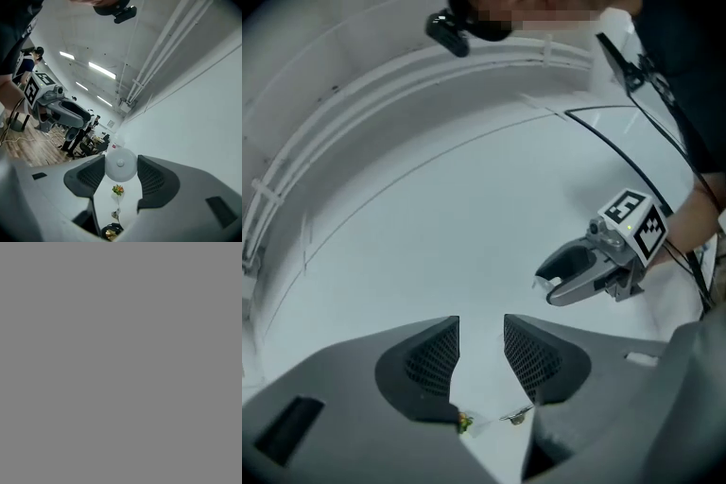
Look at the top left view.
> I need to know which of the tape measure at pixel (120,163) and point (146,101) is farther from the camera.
point (146,101)
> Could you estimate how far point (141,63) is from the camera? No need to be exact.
approx. 1.8 metres
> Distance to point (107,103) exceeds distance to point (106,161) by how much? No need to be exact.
approx. 4.8 metres
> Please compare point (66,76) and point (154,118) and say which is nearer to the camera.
point (154,118)
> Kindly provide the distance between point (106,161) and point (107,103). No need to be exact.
approx. 5.1 metres
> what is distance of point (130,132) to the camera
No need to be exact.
approx. 1.6 metres
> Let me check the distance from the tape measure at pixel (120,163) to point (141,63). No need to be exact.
approx. 2.6 metres
